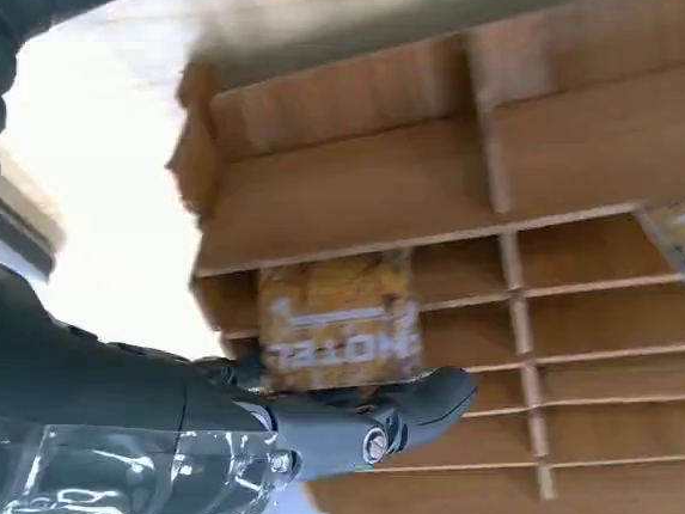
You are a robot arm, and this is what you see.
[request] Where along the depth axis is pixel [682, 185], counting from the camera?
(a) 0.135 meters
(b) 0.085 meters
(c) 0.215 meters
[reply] (a) 0.135 meters
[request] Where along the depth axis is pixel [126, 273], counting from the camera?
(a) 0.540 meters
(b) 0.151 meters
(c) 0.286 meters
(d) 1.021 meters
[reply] (c) 0.286 meters
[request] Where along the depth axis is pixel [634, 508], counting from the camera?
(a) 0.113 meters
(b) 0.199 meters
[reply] (b) 0.199 meters
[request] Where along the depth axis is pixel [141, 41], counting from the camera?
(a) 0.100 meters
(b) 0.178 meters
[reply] (b) 0.178 meters
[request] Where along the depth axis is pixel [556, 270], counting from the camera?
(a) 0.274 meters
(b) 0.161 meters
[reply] (b) 0.161 meters
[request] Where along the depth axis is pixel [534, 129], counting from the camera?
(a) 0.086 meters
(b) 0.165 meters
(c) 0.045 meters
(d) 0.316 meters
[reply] (b) 0.165 meters
